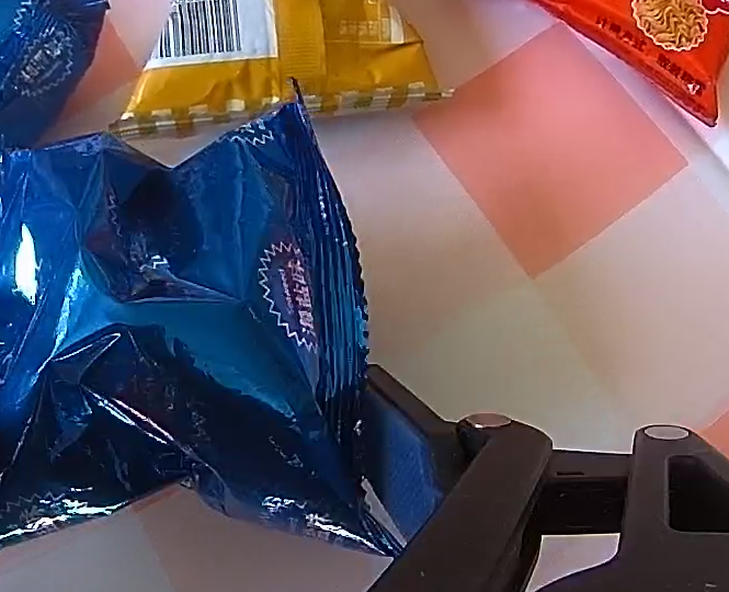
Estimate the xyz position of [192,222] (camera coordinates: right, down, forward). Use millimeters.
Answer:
(-27, -11, 125)

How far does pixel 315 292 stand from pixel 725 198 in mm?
132

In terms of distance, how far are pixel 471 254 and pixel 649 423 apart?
0.061m

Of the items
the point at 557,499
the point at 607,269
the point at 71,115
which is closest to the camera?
the point at 557,499

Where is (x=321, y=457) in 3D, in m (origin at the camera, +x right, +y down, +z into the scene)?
(-0.006, 0.024, 0.119)

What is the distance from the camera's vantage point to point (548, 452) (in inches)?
3.70

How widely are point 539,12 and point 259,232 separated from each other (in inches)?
5.59

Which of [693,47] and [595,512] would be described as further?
[693,47]

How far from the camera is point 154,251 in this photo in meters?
0.120

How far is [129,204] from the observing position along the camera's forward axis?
4.78 inches

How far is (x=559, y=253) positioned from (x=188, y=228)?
0.108 meters

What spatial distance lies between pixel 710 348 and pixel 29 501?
157mm

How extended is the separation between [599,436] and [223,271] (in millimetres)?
107

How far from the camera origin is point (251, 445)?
0.379 ft

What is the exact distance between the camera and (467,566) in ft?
0.234

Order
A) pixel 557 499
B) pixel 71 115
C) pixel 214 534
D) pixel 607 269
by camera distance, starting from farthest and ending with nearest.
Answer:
1. pixel 71 115
2. pixel 607 269
3. pixel 214 534
4. pixel 557 499

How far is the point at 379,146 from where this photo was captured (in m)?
0.214

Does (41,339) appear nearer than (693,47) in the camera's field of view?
Yes

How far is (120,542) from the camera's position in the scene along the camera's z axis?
178 mm

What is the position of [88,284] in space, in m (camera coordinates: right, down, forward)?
(-0.037, -0.001, 0.107)

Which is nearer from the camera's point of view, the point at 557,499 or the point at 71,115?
the point at 557,499

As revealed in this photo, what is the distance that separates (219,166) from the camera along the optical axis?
131 millimetres

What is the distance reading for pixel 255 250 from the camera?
12.4 cm
